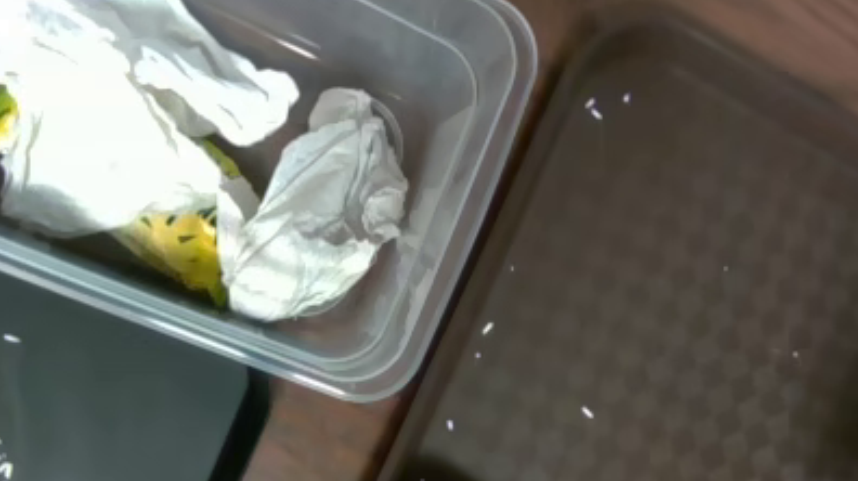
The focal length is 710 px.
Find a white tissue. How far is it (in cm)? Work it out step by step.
Position in the image: (297, 250)
Opposite edges: (230, 303), (387, 138)
Apparent size = sqrt((387 - 230)**2 + (303 - 138)**2) = 228 px
Real size ~ 9.1 cm
Distance = focal length * real size / apparent size = 710 * 9.1 / 228 = 28.3 cm
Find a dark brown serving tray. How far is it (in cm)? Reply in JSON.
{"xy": [726, 352], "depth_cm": 33.5}
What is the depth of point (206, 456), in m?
0.300
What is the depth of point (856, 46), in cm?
34.0
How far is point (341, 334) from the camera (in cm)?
30.6
